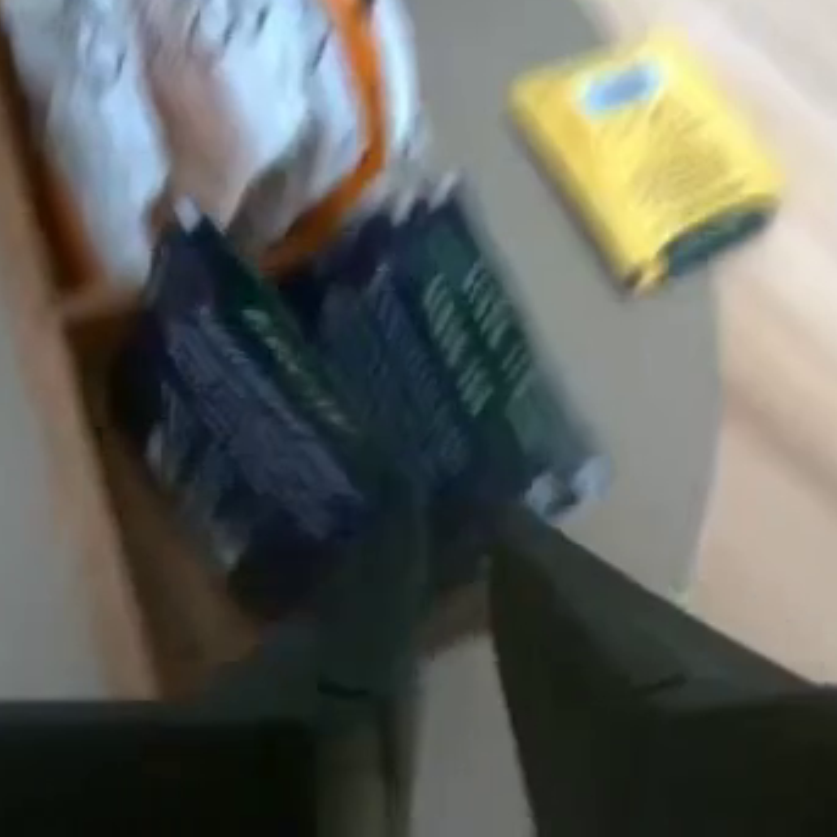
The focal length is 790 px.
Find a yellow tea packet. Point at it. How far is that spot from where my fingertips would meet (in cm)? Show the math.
Where the fingertips would meet: at (467, 537), depth ≈ 10.9 cm
Yellow tea packet: at (652, 154), depth ≈ 24.2 cm
Forward = object depth − fingertip depth = 24.2 − 10.9 = 13.3 cm
Right of the fingertips ≈ 7.0 cm
Down from the fingertips ≈ -9.4 cm
Distance = √(forward² + right² + down²) = √(13.3² + 7.0² + (-9.4)²) = 17.7 cm
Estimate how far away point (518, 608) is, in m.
0.090
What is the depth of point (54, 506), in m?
0.184
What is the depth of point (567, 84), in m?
0.246
